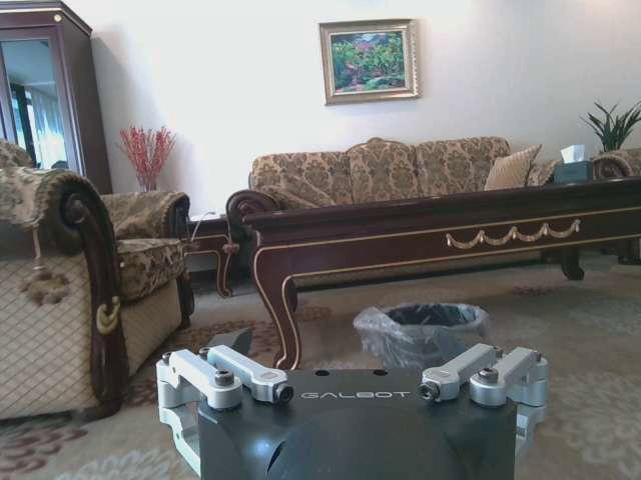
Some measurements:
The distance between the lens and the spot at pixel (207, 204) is 3.25 metres.
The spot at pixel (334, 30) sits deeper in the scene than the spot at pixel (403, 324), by 2.29 metres.
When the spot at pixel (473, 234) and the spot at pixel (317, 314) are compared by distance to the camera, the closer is the spot at pixel (473, 234).
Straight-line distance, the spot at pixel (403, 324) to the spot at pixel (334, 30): 3.01 metres.
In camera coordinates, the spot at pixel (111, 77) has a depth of 3.11 metres.
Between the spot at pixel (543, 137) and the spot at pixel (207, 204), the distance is 2.92 metres.
